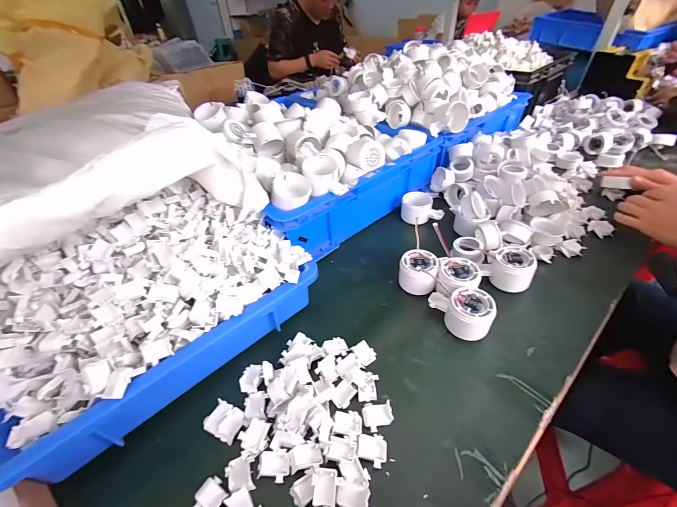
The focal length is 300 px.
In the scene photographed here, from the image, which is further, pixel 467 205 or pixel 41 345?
pixel 467 205

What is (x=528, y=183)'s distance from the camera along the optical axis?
586mm

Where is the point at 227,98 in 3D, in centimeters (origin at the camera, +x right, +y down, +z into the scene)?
(-52.9, -73.6, 142.3)

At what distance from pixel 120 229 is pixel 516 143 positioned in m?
0.82

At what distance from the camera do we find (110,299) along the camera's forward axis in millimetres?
334

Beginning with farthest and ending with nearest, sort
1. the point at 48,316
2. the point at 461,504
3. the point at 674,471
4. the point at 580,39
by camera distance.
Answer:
the point at 580,39
the point at 674,471
the point at 48,316
the point at 461,504

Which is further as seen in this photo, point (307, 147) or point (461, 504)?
point (307, 147)

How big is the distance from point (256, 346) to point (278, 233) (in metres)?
0.17

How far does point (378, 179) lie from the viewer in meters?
0.54

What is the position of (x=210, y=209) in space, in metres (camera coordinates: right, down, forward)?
(-0.187, -0.064, 0.437)

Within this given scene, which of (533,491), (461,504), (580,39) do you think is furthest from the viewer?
(580,39)

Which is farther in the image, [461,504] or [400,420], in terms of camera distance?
[400,420]

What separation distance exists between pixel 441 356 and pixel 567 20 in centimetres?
201.6

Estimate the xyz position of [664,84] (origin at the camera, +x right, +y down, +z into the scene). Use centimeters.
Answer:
(116.9, -60.8, 107.6)

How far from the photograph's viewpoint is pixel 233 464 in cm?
31.5

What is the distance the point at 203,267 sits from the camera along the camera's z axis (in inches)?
15.54

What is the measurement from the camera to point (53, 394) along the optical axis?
0.31 metres

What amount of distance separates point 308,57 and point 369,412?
193.7 centimetres

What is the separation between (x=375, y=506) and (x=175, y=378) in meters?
0.25

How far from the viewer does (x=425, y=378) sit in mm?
377

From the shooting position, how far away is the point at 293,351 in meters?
0.40

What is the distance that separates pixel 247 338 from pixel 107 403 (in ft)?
0.51

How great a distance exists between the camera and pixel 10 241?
0.27m
